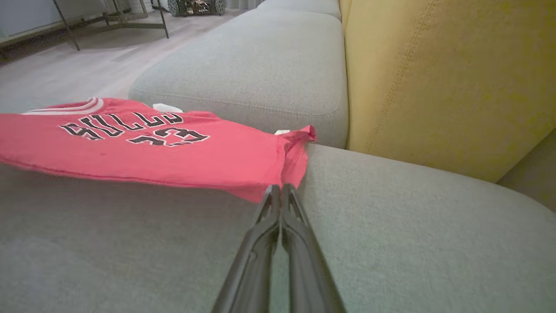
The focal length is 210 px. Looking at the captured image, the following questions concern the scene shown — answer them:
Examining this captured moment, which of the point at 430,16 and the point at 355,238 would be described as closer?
the point at 355,238

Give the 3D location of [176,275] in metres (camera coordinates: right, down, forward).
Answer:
(-0.083, 0.083, 0.172)

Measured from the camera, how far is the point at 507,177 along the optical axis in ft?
1.344

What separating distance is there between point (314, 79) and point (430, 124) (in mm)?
289

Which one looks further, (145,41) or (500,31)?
(145,41)

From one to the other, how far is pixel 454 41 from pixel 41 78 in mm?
2058

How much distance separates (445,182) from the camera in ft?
0.963

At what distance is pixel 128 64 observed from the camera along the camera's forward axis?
145.7 centimetres

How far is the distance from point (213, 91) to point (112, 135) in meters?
0.283

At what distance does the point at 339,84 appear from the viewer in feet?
1.844

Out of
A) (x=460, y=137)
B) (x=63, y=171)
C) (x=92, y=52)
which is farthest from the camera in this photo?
(x=92, y=52)

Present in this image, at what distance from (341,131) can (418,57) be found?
0.211 metres

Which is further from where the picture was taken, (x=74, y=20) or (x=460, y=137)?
(x=74, y=20)

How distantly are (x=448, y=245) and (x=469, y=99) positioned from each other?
24.6 centimetres

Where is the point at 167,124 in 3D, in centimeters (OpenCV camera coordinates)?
(-14.3, -6.4, 27.5)

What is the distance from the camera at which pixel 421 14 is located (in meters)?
0.282

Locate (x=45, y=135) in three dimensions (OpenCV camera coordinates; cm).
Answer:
(-26.8, -4.4, 23.4)

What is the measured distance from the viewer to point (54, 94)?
1138 mm

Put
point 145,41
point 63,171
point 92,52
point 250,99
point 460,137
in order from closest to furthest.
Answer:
1. point 63,171
2. point 460,137
3. point 250,99
4. point 92,52
5. point 145,41

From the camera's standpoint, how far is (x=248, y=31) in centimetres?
77.6

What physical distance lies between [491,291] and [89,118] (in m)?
0.474

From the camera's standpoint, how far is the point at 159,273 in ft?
0.566

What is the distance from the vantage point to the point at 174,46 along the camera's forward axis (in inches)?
69.07
